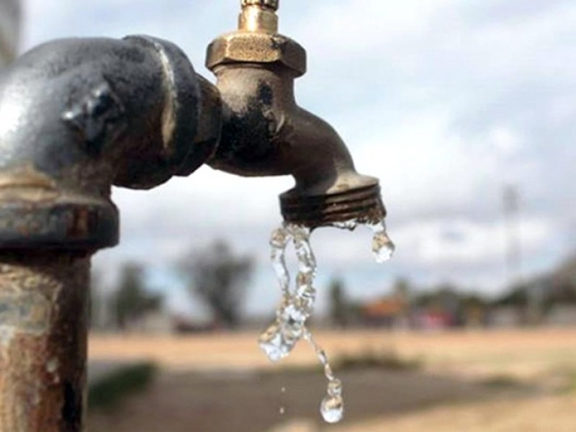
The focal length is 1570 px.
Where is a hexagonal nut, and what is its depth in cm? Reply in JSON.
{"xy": [256, 50], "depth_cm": 41.3}
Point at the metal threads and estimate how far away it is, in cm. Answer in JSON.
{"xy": [333, 207], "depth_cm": 41.0}
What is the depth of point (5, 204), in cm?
34.0
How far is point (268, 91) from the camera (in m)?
0.41
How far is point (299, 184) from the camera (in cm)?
42.1
